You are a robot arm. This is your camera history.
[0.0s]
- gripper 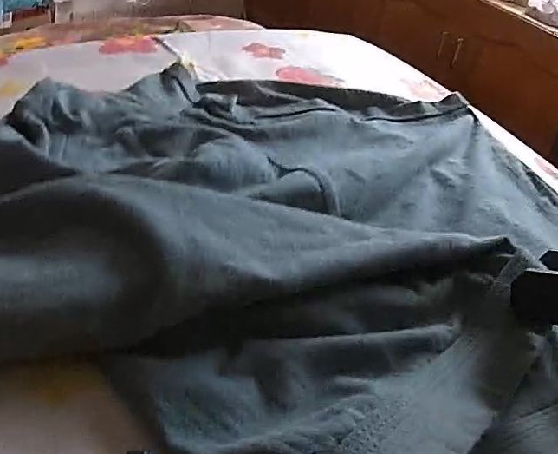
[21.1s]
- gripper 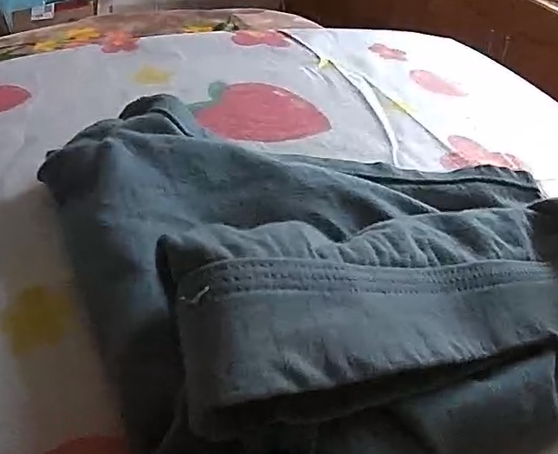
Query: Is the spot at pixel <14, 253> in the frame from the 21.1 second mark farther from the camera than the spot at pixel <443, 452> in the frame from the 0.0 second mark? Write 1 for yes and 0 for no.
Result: 1
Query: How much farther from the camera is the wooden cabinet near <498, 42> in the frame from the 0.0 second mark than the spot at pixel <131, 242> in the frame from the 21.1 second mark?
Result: 113.6 cm
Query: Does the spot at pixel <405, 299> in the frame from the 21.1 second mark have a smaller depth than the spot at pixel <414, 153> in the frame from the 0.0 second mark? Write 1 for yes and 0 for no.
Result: 1
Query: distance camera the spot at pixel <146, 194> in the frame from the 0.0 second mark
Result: approx. 17.8 cm
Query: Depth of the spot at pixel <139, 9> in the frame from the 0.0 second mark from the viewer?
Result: approx. 194.5 cm
